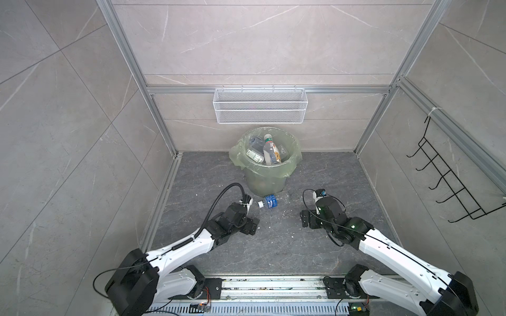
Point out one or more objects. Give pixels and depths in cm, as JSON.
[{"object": "Pocari bottle near bin", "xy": [271, 201], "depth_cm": 93.8}]
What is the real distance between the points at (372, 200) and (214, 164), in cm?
90.1
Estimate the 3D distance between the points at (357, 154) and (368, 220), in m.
0.489
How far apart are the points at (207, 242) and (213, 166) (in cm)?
65.6
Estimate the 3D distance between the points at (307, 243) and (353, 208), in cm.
32.1
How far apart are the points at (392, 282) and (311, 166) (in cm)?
69.8
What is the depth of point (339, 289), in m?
0.746
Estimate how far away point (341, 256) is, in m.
0.839
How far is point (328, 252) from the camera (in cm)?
84.5
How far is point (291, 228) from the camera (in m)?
0.916
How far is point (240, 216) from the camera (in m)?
0.657
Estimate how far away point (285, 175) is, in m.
0.882
